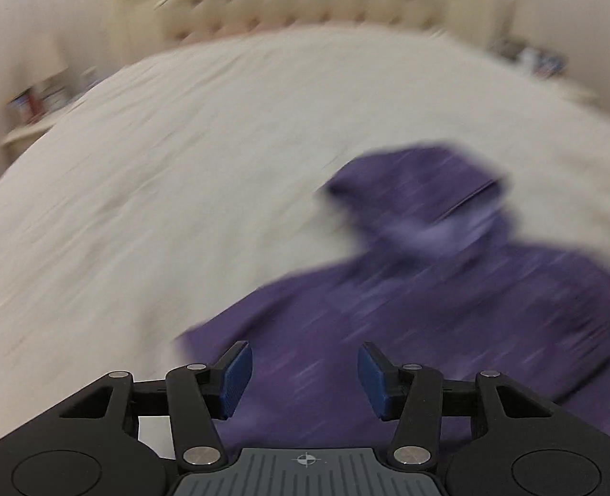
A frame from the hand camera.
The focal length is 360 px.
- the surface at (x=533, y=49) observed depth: 134.1 centimetres
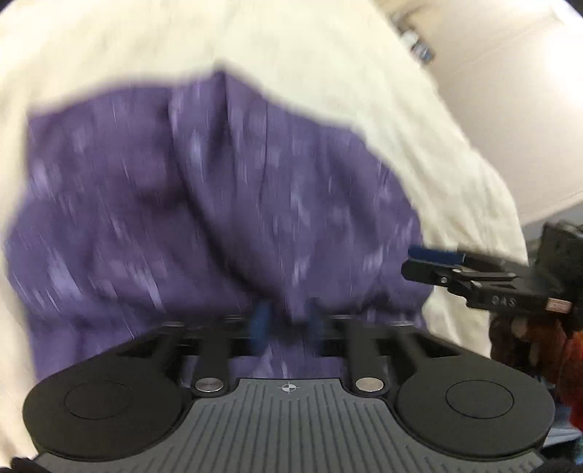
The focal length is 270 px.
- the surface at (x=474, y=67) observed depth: 125.0 centimetres
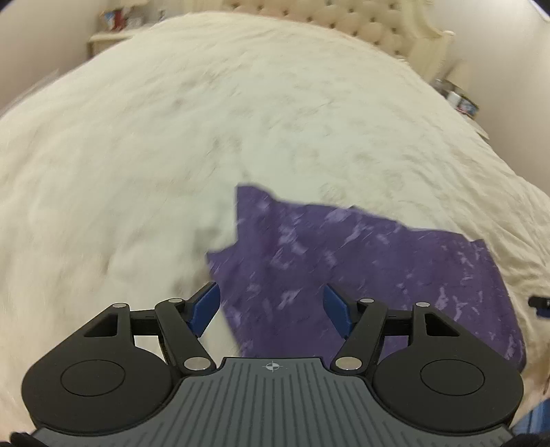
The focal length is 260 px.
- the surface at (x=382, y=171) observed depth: 44.5 centimetres
